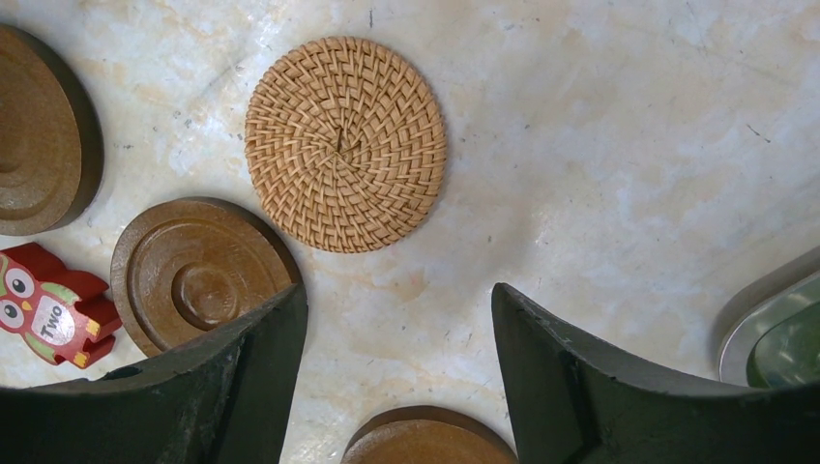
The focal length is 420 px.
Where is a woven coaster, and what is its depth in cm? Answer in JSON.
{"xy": [345, 150], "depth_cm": 19.2}
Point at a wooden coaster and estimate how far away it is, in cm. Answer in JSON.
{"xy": [203, 263], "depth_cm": 22.1}
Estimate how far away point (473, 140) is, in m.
0.19
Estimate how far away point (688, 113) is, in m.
0.17
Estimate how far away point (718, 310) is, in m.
0.19
